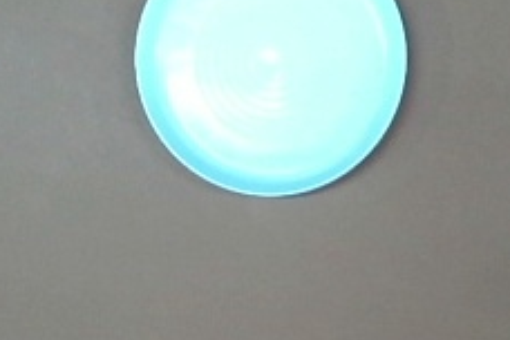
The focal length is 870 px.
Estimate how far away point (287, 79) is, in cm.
60.2
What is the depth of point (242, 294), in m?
0.625
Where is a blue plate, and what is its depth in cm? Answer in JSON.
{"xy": [271, 48], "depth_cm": 59.9}
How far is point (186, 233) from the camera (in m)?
0.622
